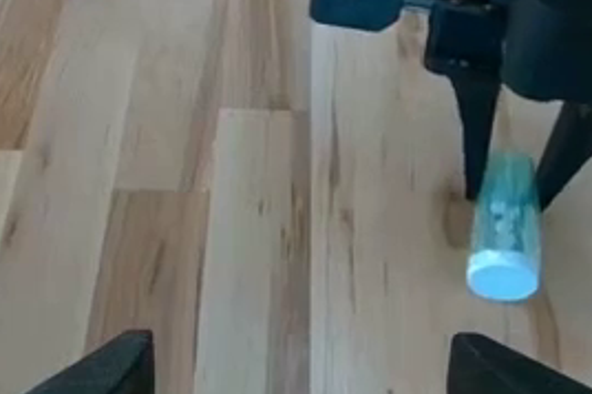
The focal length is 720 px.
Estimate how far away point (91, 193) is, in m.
0.316
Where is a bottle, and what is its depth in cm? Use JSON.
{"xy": [502, 262], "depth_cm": 26.8}
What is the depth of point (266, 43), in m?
0.366
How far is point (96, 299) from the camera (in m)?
0.288
